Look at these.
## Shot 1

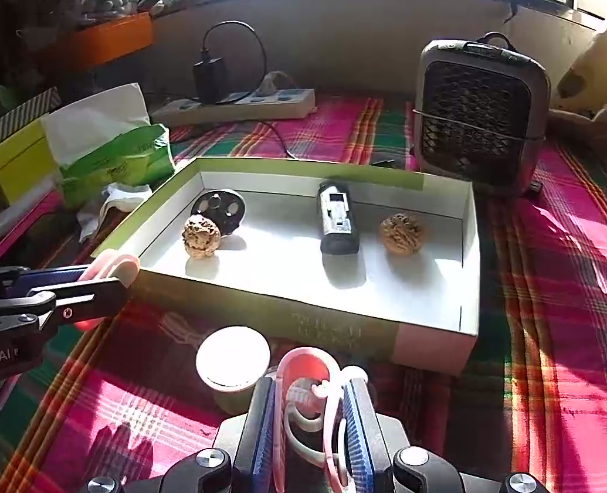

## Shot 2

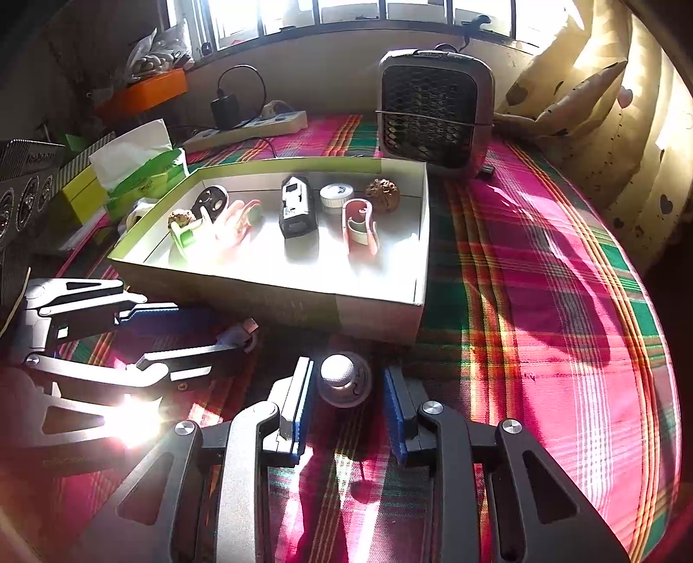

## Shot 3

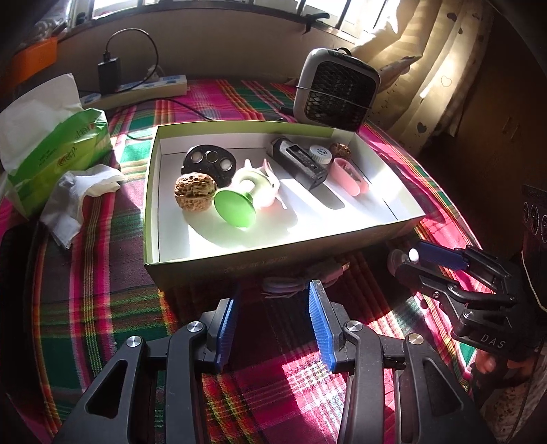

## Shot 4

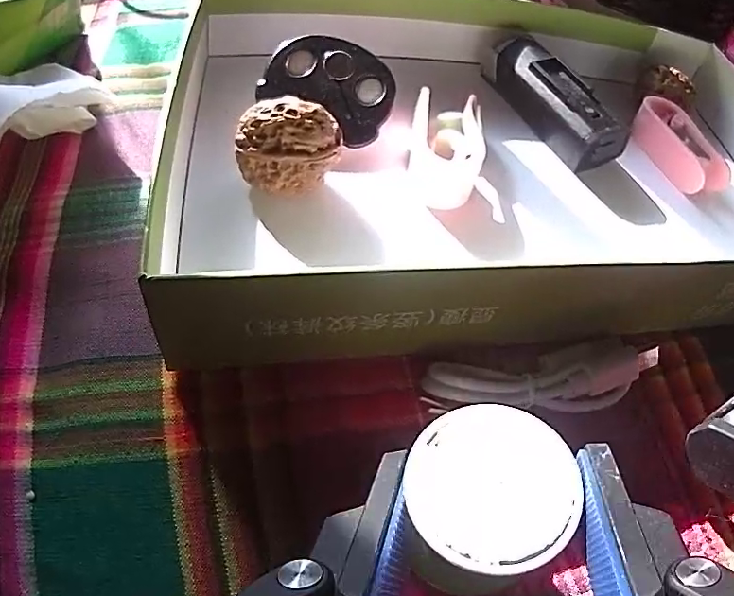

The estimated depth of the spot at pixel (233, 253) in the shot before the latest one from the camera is 10.1 cm.
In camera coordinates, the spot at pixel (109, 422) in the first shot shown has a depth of 16.1 cm.
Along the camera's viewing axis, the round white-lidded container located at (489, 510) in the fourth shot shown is 9.7 cm out.
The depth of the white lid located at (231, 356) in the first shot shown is 15.4 cm.
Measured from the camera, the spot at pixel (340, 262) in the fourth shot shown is 16.4 cm away.
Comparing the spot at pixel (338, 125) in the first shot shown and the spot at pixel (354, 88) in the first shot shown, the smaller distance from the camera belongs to the spot at pixel (338, 125) in the first shot shown.
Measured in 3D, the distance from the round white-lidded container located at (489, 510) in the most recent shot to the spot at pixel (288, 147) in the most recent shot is 11.0 cm.
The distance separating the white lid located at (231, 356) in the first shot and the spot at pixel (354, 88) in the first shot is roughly 56.3 cm.
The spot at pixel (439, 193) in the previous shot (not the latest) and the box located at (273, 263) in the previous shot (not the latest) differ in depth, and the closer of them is the box located at (273, 263) in the previous shot (not the latest).
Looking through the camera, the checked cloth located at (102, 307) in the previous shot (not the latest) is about 9.6 cm away.
